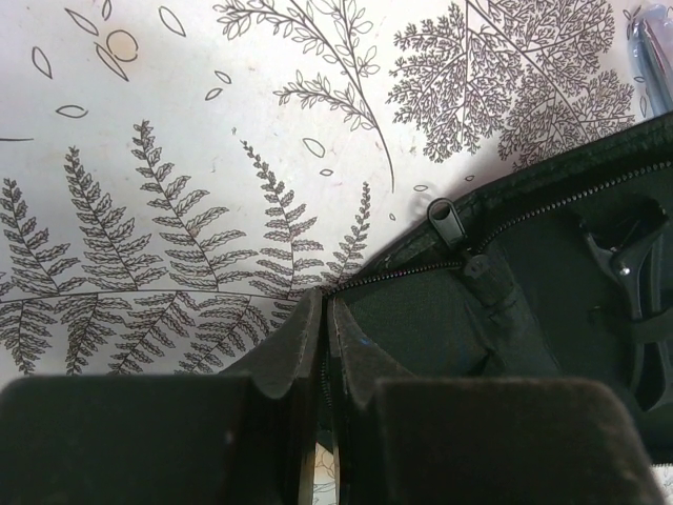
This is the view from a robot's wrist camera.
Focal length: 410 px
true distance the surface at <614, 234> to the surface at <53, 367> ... 19.6cm.
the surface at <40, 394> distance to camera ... 3.3cm.
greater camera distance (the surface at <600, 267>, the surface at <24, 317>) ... The surface at <600, 267>.
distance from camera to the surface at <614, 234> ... 14.7cm.
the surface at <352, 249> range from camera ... 15.0cm.
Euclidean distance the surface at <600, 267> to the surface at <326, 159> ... 11.0cm.
